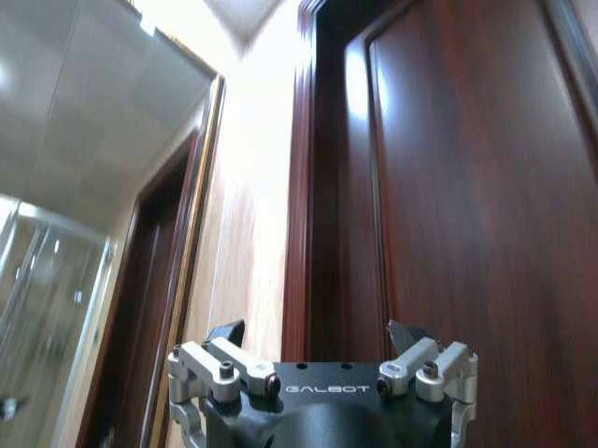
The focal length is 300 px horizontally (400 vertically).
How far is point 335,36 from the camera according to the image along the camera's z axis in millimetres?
817
